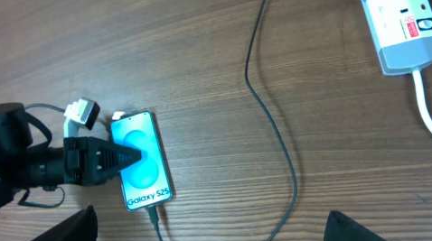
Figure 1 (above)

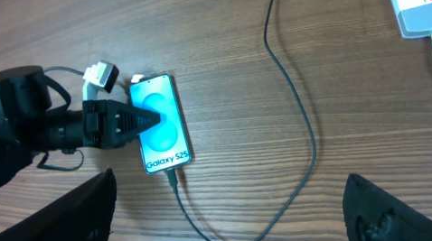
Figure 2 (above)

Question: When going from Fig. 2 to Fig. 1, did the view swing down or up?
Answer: Up

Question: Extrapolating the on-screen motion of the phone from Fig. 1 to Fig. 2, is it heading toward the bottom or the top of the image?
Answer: The top

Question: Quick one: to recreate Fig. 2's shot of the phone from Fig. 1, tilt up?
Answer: No

